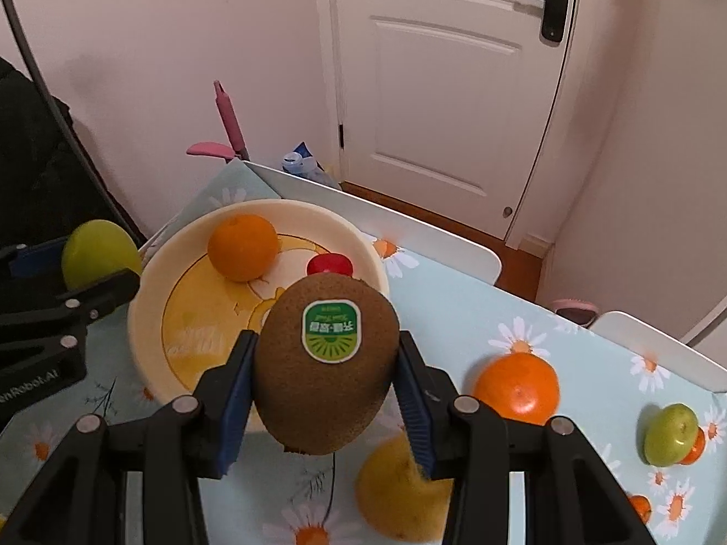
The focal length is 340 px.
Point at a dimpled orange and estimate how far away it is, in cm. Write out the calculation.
Position in the image: (244, 246)
Opposite edges: (219, 271), (268, 222)
Apparent size = √((268 − 219)² + (271 − 222)²) = 69 px
Physical size ≈ 5.6 cm
Depth = focal length × physical size / apparent size = 340 × 5.6 / 69 = 27.6 cm
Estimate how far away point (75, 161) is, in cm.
42.1
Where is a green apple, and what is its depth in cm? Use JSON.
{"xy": [100, 248], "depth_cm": 15.8}
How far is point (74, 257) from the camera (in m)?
0.15
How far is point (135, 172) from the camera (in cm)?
67.9
